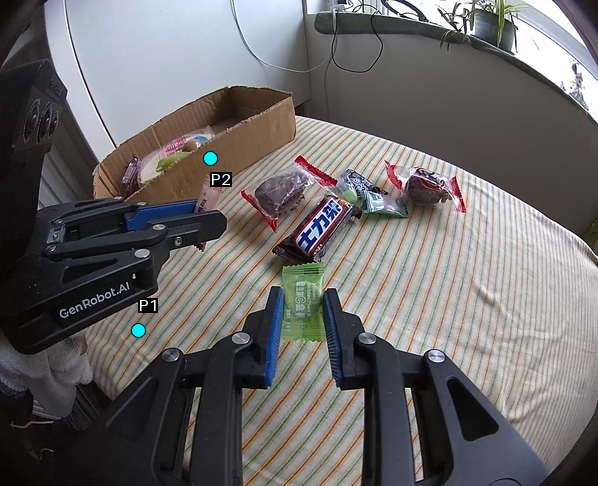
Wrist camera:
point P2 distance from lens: 210 millimeters
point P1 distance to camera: 149 millimeters
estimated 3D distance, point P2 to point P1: 176 millimeters
